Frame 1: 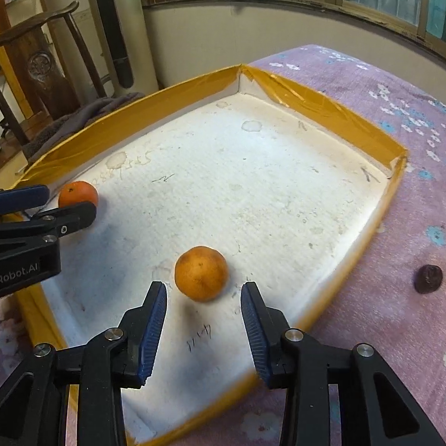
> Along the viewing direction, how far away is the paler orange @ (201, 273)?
132 millimetres
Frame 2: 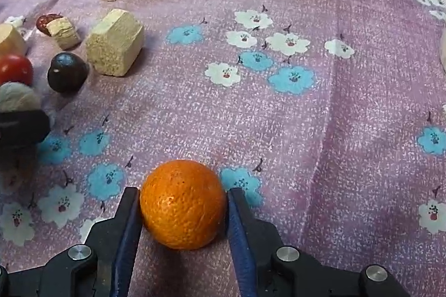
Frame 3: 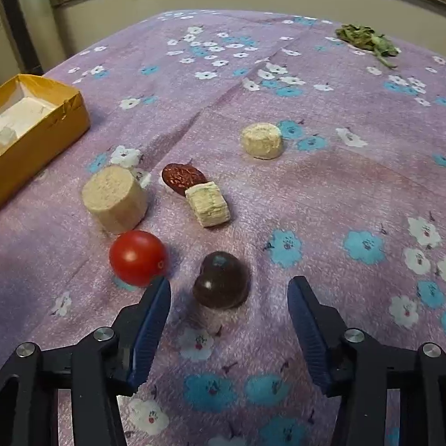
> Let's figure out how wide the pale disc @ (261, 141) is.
30 millimetres
